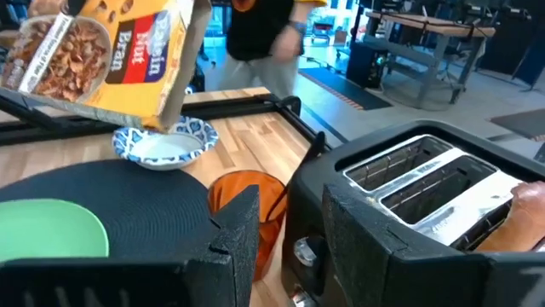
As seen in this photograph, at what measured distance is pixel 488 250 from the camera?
19.8 centimetres

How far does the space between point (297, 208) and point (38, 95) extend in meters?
0.439

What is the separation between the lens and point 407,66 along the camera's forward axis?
11.608 feet

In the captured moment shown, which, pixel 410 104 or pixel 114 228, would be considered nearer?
pixel 114 228

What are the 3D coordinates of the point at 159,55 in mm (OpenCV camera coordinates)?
(-147, -129, 370)

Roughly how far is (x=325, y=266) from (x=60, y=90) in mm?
455

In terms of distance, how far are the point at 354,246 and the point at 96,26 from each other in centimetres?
52.0

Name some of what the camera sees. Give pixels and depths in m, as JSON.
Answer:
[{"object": "blue-and-white bowl", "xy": [164, 146], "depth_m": 0.560}]

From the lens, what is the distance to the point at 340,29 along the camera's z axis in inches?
199.11

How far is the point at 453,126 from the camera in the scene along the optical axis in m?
0.320

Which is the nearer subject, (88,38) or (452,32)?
(88,38)

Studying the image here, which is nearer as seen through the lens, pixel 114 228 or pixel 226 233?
pixel 226 233

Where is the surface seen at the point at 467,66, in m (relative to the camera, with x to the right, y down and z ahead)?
(2.305, -0.989, 3.210)

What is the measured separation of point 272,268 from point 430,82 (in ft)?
11.115

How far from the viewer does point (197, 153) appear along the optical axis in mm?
481

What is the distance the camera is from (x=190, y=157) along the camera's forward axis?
18.60 inches

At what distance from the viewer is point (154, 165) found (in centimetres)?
44.9

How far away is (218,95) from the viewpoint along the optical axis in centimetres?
83.0
